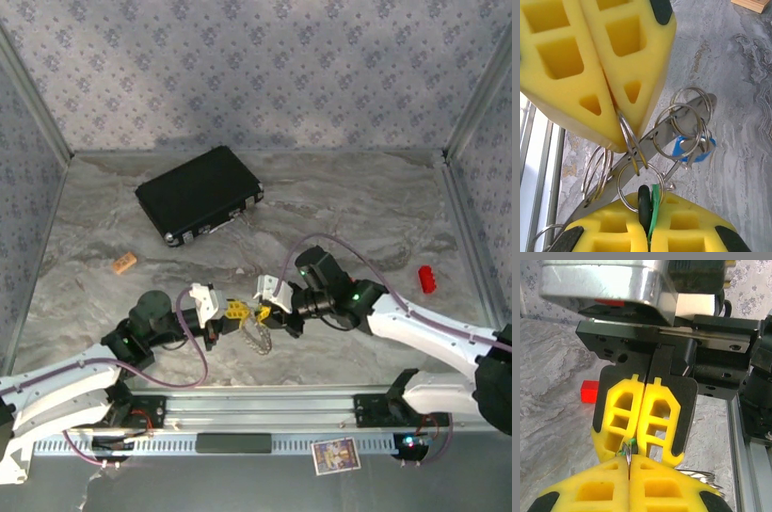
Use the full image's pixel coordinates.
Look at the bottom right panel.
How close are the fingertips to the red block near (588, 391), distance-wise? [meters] 0.298 m
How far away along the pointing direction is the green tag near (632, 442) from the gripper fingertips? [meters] 0.024 m
